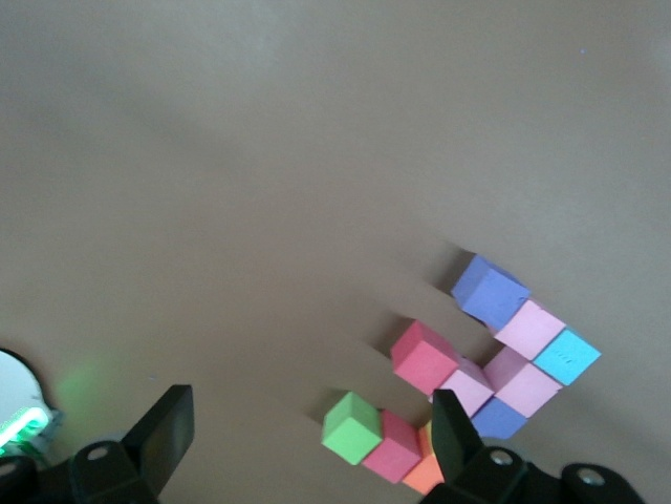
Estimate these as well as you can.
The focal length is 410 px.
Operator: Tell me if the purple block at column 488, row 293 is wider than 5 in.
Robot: Nope
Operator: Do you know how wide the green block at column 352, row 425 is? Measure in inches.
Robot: 3.3
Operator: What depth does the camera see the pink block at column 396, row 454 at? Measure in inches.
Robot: 22.1
